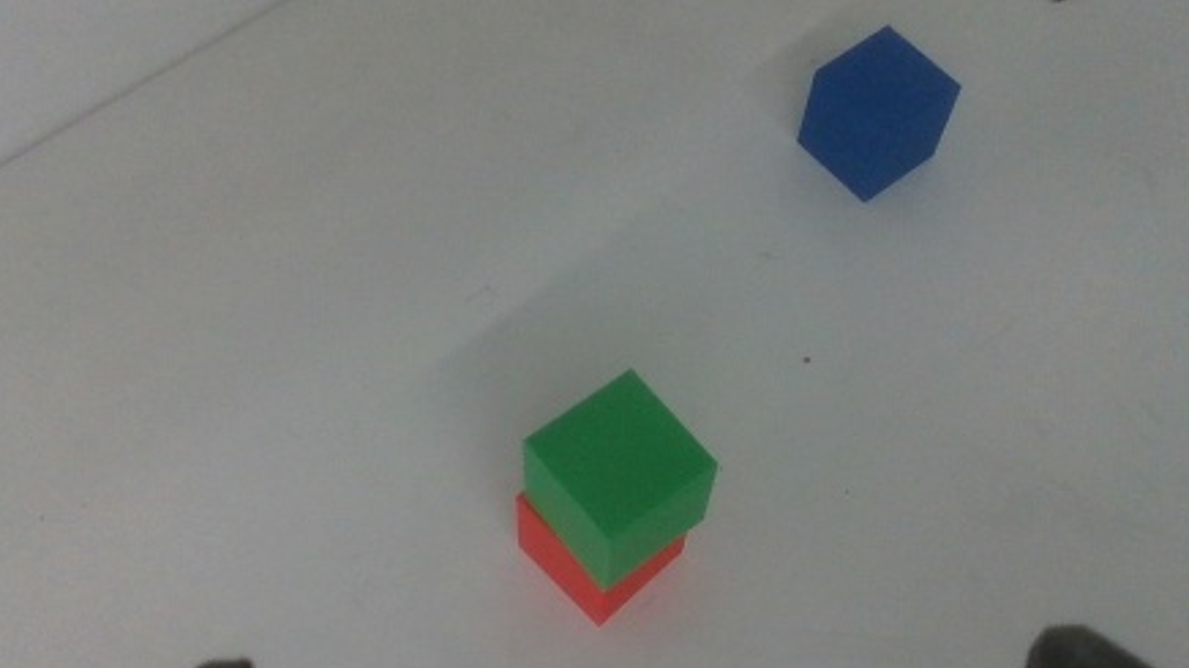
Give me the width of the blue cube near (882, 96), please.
6.9 cm
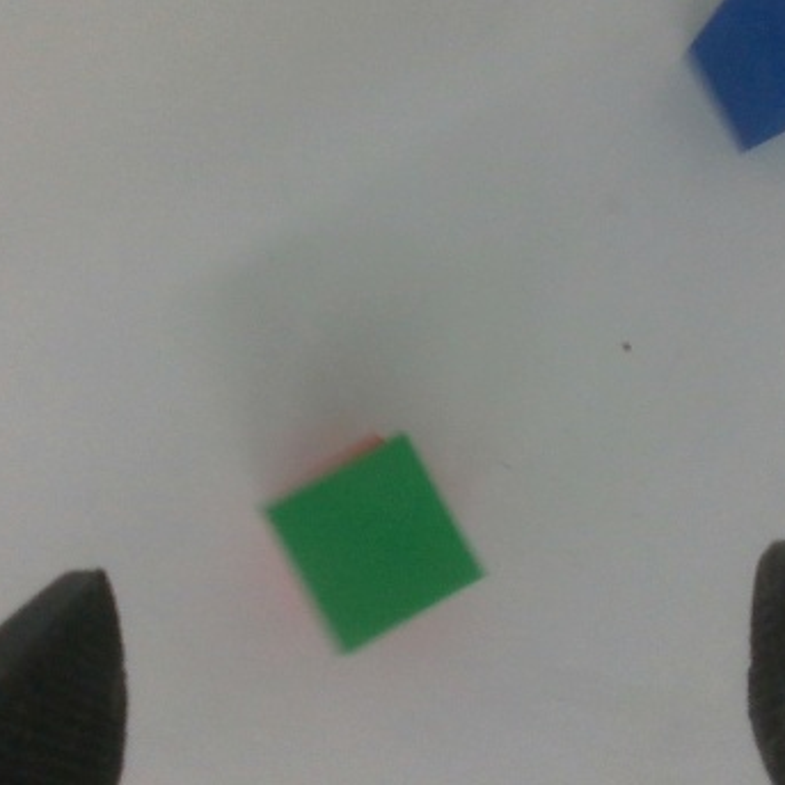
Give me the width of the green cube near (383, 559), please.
4.4 cm
